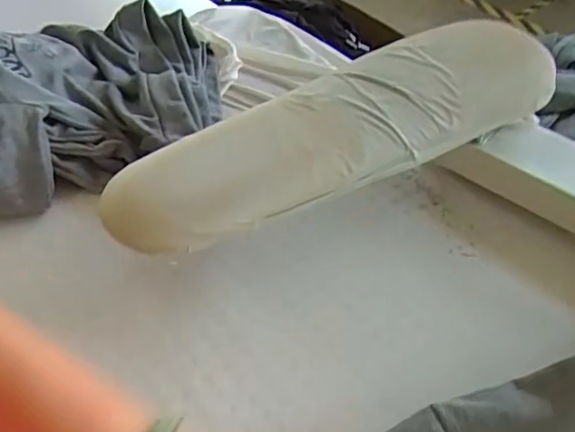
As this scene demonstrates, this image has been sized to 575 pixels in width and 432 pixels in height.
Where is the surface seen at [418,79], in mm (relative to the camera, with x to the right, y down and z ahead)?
(159, -166, 709)

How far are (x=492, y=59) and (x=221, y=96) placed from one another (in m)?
0.412

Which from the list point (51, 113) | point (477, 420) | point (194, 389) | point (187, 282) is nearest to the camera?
point (477, 420)

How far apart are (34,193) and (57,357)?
1.437 ft

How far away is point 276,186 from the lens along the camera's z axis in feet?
1.967

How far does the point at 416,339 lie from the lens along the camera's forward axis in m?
0.631

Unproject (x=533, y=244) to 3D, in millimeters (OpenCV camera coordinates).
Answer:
(322, 37, 762)

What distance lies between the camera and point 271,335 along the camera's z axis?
608mm

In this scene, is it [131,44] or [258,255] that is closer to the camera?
[258,255]

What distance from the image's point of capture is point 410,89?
70.5 cm

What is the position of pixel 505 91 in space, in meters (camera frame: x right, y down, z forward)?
(0.255, -0.146, 0.681)

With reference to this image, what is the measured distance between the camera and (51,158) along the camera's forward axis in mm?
708

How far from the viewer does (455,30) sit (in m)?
0.790

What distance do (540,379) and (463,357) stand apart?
0.104m

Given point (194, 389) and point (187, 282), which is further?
point (187, 282)

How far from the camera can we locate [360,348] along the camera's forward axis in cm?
61.2

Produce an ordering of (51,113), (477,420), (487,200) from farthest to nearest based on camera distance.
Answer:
(487,200), (51,113), (477,420)

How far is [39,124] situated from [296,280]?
1.165 feet

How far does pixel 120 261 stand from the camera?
0.653m

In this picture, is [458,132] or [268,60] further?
[268,60]

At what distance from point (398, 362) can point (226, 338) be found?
0.181 m

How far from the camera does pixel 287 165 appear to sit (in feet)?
2.002

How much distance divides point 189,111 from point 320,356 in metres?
0.368
